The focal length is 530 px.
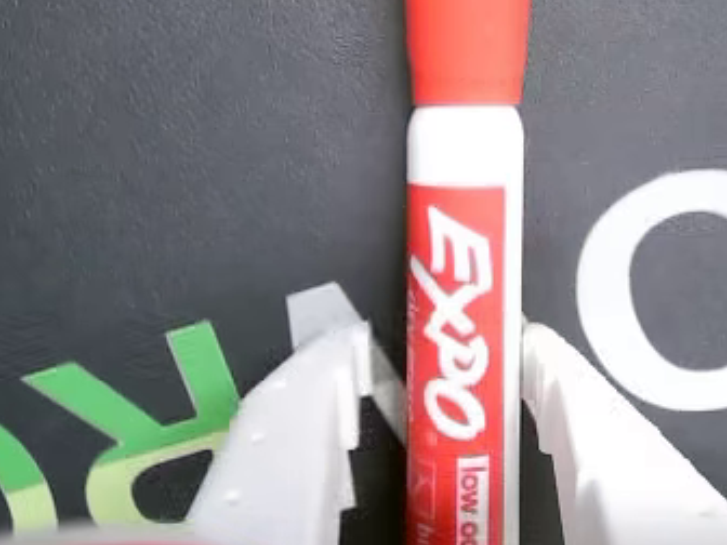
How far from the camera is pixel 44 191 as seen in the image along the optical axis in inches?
4.14

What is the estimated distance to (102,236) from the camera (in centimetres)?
10.5

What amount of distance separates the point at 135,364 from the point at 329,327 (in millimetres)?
37

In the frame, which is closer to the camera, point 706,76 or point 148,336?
point 706,76

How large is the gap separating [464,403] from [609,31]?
0.067m

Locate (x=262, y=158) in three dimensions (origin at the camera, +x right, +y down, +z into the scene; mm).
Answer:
(-17, -20, 96)

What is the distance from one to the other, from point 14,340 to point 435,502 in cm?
8.3

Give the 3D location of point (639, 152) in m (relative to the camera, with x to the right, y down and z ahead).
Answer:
(0.047, -0.020, 0.084)

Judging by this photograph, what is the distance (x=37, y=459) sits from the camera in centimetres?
12.0

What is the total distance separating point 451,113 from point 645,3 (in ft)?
0.126

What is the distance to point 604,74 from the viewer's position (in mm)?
82

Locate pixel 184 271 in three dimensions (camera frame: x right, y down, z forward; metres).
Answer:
(-0.031, -0.001, 0.104)

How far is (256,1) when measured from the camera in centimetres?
9.0

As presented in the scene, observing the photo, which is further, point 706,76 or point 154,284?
point 154,284

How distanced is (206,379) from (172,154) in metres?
0.042

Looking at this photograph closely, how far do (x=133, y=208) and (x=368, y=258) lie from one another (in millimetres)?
43

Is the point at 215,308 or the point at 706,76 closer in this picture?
the point at 706,76

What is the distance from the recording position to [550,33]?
8.2 centimetres

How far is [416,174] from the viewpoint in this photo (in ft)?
0.275

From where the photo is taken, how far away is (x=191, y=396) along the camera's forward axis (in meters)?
0.110

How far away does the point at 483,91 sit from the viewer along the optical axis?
78 mm
